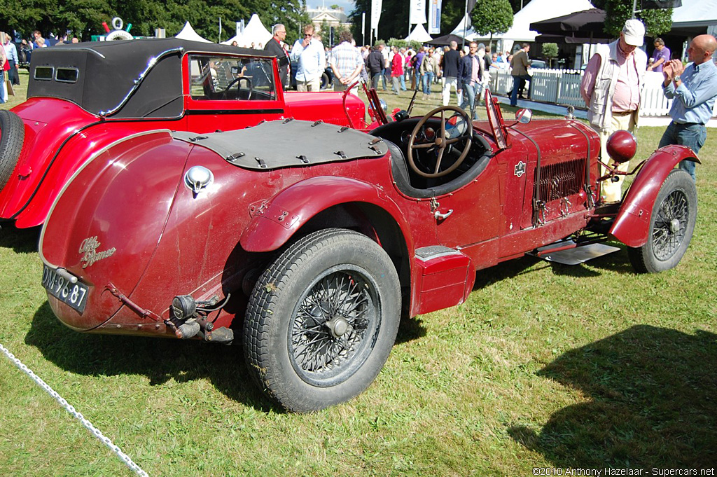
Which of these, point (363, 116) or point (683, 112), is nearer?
point (683, 112)

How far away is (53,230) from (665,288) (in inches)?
170

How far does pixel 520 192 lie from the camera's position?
425cm

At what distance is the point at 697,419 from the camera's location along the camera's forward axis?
117 inches

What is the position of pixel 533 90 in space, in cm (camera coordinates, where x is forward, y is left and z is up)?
(1784, -530, 448)

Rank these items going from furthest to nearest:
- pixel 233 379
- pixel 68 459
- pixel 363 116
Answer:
pixel 363 116
pixel 233 379
pixel 68 459

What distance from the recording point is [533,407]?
3.10 m

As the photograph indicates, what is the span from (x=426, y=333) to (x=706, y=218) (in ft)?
14.1

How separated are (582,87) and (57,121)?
207 inches

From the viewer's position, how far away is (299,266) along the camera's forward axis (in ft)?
8.87

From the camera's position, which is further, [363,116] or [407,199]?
[363,116]

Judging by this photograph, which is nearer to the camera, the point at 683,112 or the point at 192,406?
the point at 192,406

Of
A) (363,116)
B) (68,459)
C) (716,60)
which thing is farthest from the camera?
(716,60)

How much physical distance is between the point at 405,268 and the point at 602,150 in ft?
12.9

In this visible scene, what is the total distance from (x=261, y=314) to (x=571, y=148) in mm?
3179

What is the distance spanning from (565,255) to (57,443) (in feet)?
12.1

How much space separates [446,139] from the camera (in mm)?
4211

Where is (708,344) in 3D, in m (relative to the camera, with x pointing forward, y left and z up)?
(3.77, -2.24, -0.68)

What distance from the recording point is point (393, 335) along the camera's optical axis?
3168mm

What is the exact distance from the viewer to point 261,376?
105 inches

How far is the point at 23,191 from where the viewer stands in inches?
202

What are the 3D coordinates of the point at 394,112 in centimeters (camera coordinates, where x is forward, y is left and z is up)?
(461, -28, 98)

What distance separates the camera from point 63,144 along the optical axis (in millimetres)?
5172
